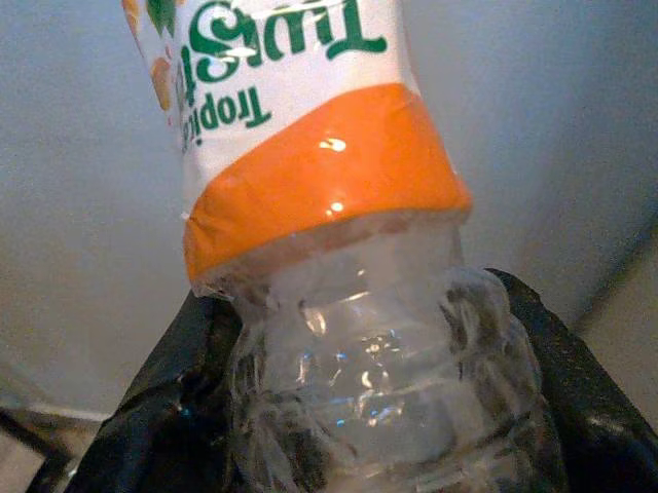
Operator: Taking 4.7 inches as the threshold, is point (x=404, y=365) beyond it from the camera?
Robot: nope
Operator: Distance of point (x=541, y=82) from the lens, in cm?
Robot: 22.5 centimeters
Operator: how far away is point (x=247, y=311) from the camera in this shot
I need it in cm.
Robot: 7.0 centimeters
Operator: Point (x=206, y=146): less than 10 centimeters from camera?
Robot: yep
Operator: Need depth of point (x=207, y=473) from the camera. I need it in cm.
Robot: 6.4 centimeters
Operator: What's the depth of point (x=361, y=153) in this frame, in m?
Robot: 0.061 meters
